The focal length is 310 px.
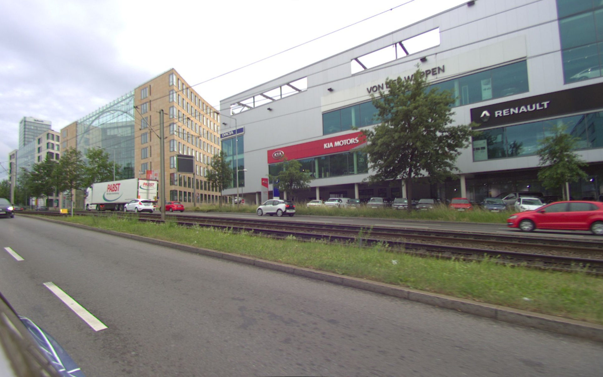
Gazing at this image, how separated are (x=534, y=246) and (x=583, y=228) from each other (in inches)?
258

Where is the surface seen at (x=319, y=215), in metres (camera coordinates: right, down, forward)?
(2.06, 2.46, 28.90)

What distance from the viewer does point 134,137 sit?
247ft

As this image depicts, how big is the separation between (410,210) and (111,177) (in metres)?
58.4

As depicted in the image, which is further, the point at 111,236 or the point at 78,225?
the point at 78,225

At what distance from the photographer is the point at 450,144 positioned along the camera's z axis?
22.7 m

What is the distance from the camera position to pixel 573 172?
1916 centimetres

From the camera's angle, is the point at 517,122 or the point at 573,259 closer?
the point at 573,259

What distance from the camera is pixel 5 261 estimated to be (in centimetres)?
738

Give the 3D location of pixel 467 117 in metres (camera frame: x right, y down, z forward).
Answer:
(16.86, -6.70, 31.02)

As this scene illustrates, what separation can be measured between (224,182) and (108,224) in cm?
2425

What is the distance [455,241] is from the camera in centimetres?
1024

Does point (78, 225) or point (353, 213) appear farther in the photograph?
point (353, 213)

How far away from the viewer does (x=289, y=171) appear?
3081 centimetres

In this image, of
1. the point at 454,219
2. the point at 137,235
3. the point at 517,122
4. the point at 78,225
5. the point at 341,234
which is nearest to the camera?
the point at 137,235

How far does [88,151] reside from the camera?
197 feet

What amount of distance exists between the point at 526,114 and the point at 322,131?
73.2 feet

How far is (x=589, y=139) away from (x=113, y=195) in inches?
2013

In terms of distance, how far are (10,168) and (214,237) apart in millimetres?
55273

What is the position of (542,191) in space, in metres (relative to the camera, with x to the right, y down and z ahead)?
(27.00, 0.38, 34.48)

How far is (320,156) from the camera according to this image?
138 feet

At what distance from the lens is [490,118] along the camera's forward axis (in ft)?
97.2

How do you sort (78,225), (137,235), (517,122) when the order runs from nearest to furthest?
(137,235)
(78,225)
(517,122)
